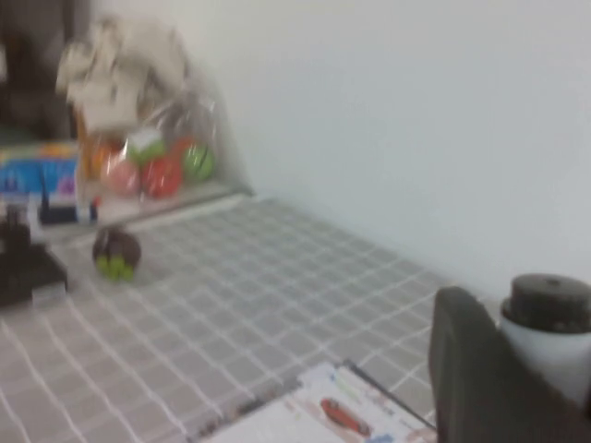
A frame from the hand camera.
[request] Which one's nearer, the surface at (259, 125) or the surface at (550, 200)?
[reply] the surface at (550, 200)
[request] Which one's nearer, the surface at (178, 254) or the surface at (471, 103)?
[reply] the surface at (471, 103)
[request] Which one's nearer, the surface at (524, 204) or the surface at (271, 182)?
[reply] the surface at (524, 204)
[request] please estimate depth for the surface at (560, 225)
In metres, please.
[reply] roughly 0.709 m
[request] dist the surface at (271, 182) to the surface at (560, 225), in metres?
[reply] roughly 0.559 m
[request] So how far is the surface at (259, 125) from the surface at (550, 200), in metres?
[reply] roughly 0.573 m
